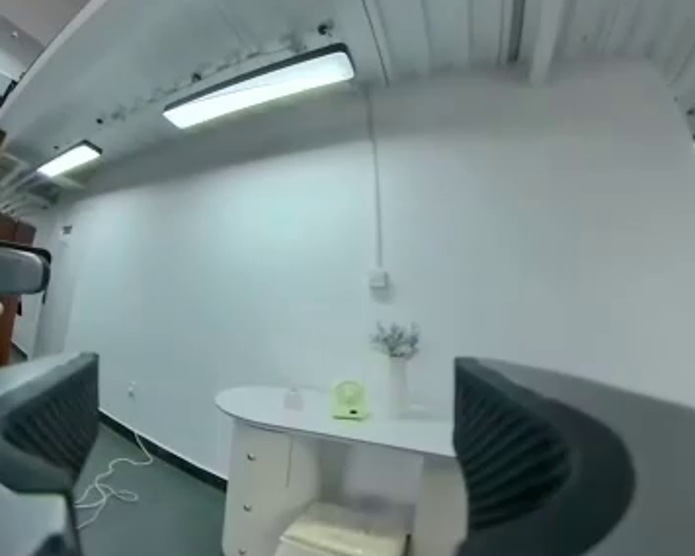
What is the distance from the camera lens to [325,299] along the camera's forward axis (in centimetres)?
166.4

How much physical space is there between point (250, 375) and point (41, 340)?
2.87m

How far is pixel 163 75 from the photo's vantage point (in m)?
1.41

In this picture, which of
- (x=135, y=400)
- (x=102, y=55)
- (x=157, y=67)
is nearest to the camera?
(x=102, y=55)

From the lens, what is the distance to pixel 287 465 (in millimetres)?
1077

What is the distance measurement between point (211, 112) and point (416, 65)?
1.36m

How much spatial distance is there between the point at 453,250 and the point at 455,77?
45.73 inches

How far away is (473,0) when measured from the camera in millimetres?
1147

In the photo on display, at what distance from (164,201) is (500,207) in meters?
2.42

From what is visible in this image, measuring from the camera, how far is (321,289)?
167.8 centimetres

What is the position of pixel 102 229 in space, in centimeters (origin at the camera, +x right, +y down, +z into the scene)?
(-242.3, -38.7, 226.8)

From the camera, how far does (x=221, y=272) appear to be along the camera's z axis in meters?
1.85

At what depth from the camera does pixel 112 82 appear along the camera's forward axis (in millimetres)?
1347

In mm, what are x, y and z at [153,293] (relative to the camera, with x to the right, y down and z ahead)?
(-1471, 182, 1978)

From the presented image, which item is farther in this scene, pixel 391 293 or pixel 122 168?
pixel 122 168

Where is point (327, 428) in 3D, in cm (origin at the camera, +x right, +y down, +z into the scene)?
(-5.4, 53.1, 103.6)

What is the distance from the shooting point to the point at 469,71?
1655mm

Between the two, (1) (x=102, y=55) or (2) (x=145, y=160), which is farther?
(2) (x=145, y=160)

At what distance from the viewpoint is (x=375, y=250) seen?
5.380 ft

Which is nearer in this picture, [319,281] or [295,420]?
[295,420]

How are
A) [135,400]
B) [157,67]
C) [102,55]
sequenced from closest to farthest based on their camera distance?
1. [102,55]
2. [157,67]
3. [135,400]

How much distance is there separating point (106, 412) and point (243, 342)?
5.101 ft

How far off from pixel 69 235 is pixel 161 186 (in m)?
1.64
